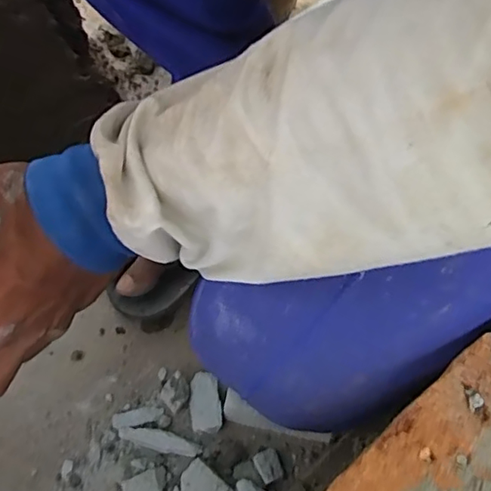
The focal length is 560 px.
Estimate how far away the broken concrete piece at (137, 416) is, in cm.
50.2
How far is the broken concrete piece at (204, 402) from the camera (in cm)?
50.4
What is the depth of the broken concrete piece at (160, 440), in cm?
48.2
